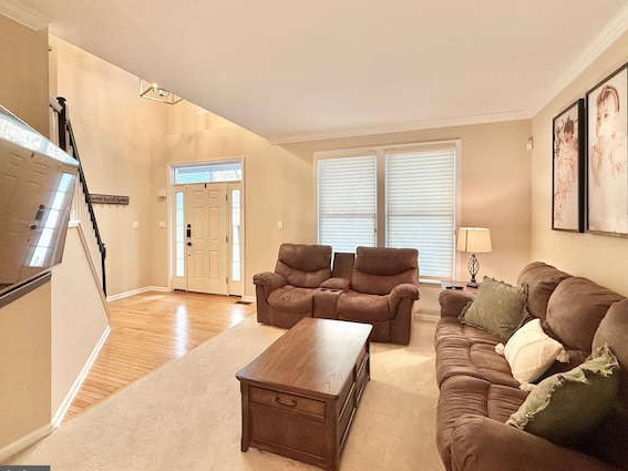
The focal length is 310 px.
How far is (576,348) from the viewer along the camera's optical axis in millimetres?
1639

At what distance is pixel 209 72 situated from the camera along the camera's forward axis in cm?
266

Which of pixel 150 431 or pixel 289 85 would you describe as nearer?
pixel 150 431

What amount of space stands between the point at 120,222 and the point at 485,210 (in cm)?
556

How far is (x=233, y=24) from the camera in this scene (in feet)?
6.57

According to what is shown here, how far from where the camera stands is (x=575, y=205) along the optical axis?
2416 mm

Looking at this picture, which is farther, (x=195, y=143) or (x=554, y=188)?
(x=195, y=143)

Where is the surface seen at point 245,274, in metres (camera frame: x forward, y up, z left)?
(5.16, -0.64, 1.12)

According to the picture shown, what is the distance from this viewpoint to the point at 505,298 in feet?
7.81

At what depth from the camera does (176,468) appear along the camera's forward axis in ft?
5.39

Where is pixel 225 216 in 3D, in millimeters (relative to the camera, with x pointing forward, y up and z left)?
(5382, 314, 1501)

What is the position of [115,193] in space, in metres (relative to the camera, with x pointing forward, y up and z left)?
(5.24, 0.68, 3.24)

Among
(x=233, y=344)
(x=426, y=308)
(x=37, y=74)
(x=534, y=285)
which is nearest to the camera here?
(x=37, y=74)

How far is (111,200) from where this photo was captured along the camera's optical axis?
16.8 feet

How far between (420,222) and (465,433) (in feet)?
10.8

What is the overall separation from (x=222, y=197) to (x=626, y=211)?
4.99 meters

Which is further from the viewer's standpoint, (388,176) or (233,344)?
(388,176)

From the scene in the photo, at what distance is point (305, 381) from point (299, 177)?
3491 millimetres

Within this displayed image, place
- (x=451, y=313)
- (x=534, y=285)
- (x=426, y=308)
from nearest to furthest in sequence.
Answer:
1. (x=534, y=285)
2. (x=451, y=313)
3. (x=426, y=308)

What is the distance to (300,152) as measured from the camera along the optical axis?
4.72 m

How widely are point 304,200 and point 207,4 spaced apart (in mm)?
3040

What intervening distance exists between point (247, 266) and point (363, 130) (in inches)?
109

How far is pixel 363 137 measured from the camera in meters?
4.36
